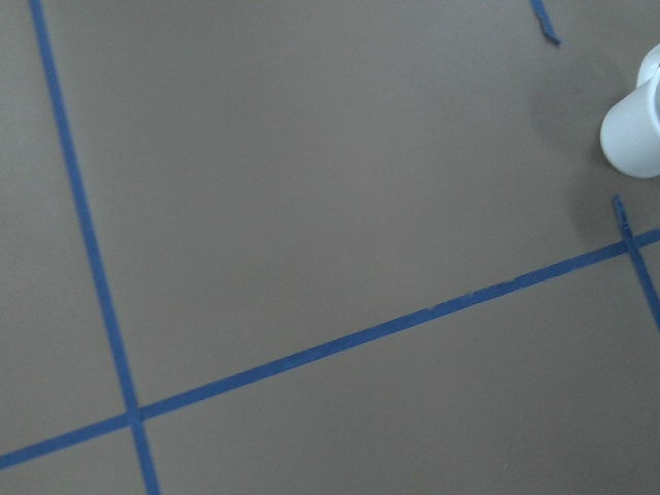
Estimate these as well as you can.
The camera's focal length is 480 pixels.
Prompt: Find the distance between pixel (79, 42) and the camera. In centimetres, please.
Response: 37.3 cm

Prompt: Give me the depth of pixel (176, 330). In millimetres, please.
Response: 349 mm

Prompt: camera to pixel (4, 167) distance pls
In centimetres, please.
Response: 36.0 cm

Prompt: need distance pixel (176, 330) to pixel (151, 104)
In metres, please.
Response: 0.173 m

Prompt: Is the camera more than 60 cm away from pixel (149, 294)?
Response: nope

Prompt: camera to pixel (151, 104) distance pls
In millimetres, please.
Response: 368 mm

